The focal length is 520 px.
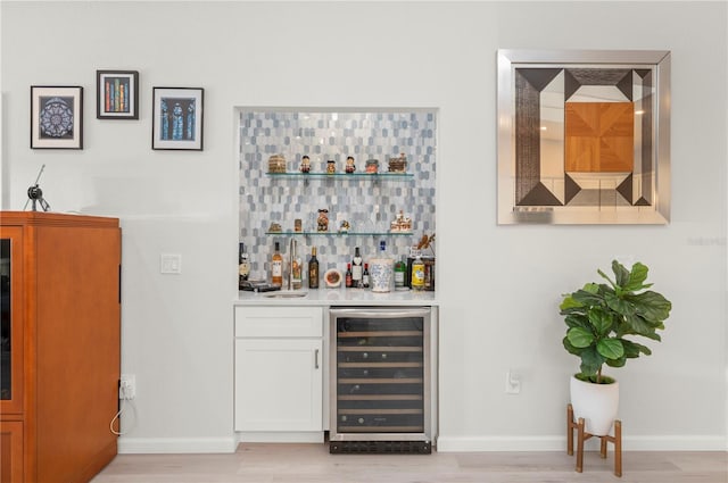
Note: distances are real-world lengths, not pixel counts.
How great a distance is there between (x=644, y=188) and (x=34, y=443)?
318 cm

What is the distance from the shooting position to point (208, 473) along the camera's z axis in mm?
2619

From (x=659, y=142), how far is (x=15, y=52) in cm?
356

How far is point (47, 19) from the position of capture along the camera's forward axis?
282cm

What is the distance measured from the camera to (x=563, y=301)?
2.72 m

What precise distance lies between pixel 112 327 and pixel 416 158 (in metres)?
2.17

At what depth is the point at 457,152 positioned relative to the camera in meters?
2.87

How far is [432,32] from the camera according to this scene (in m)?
2.87

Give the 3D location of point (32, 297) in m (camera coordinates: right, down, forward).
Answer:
(-1.34, 0.22, 2.08)

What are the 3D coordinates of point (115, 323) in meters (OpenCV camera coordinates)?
(-1.33, 0.44, 2.77)

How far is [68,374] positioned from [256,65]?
1.81 metres

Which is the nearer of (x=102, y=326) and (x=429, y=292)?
(x=102, y=326)

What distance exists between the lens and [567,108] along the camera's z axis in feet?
9.34

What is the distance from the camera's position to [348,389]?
2.85 metres

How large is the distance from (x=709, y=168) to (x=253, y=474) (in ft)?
9.68

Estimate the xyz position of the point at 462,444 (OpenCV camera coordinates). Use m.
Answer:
(0.55, 1.13, 2.87)

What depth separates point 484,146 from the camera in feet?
9.41

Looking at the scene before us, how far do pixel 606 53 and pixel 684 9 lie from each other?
1.67 feet

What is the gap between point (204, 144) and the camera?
285 cm
